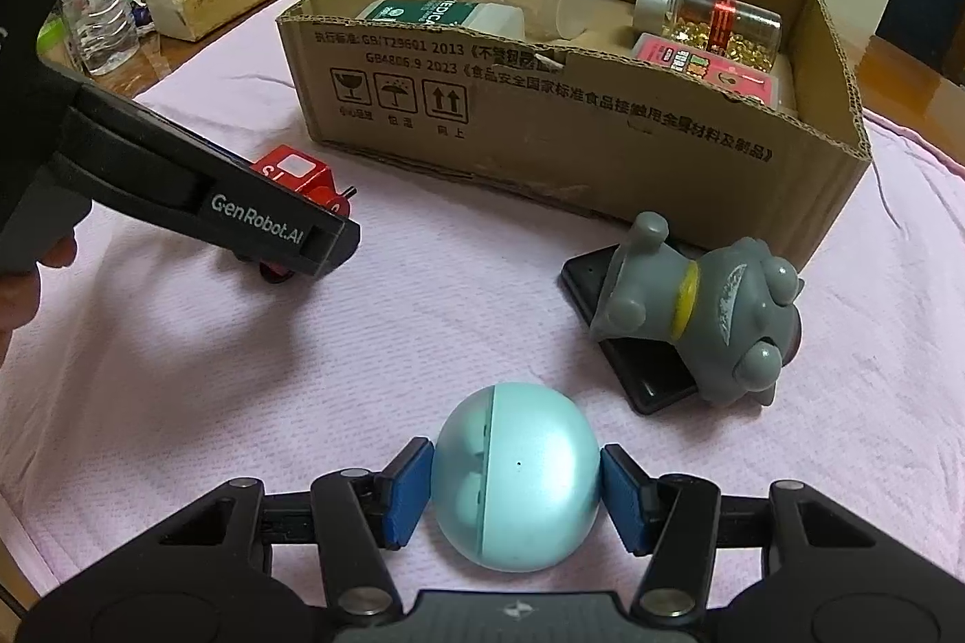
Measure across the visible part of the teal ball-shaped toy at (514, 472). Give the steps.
Physical size ≈ 5.2 cm
Endpoints: (513, 572), (516, 382)
Size in pixels = √((516 − 513)² + (572 − 382)²) = 190 px
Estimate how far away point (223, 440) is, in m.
0.16
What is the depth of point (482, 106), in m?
0.19
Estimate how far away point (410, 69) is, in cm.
18.3
